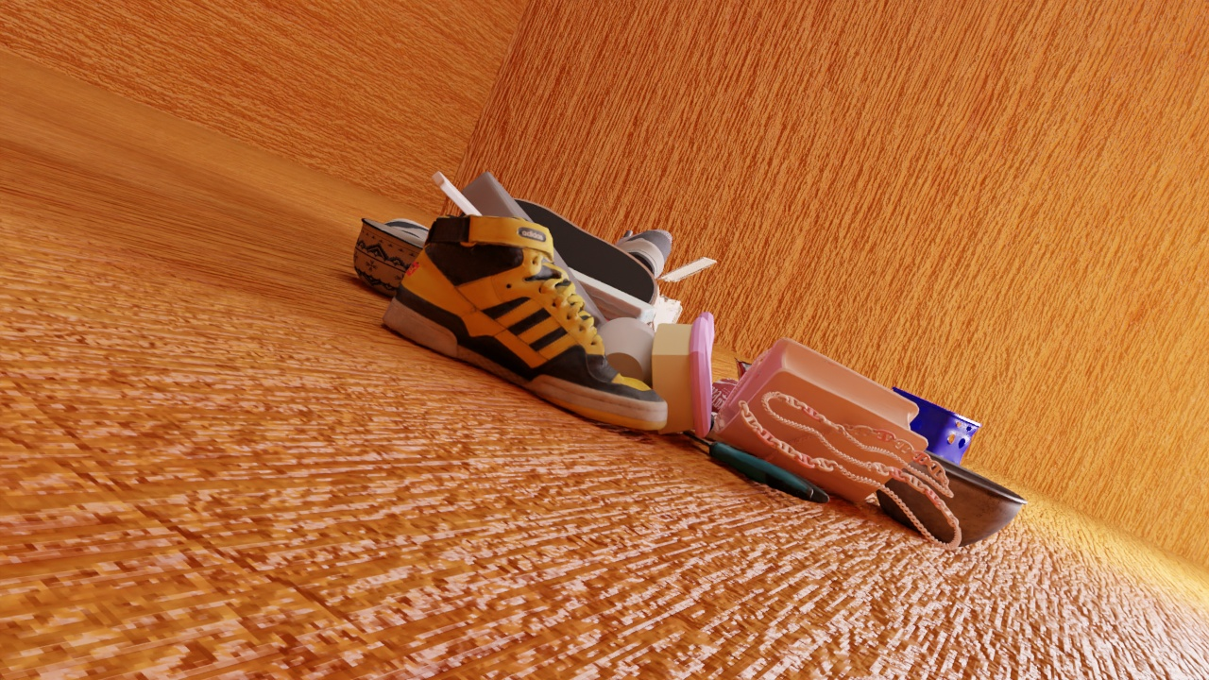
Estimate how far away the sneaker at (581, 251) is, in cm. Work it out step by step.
Edges: (518, 201), (652, 321)
Real span across the view ≈ 23.3 cm
Apparent span = √((652 − 518)² + (321 − 201)²) = 180 px
Focal length ≈ 870 px
Distance from the camera = focal length × real span ÷ apparent span = 870 × 23.3 ÷ 180 = 112.6 cm
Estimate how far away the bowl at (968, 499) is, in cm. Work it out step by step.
Edges: (891, 480), (1001, 528)
Real span across the view ≈ 11.5 cm
Apparent span = √((1001 − 891)² + (528 − 480)²) = 120 px
Distance from the camera = focal length × real span ÷ apparent span = 870 × 11.5 ÷ 120 = 83.4 cm
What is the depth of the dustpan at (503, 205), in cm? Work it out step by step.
Edges: (467, 185), (604, 323)
Real span across the view ≈ 18.1 cm
Apparent span = √((604 − 467)² + (323 − 185)²) = 194 px
Distance from the camera = focal length × real span ÷ apparent span = 870 × 18.1 ÷ 194 = 81.2 cm
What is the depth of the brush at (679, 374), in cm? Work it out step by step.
Edges: (704, 312), (700, 437)
Real span across the view ≈ 11.6 cm
Apparent span = √((704 − 700)² + (437 − 312)²) = 125 px
Distance from the camera = focal length × real span ÷ apparent span = 870 × 11.6 ÷ 125 = 80.7 cm
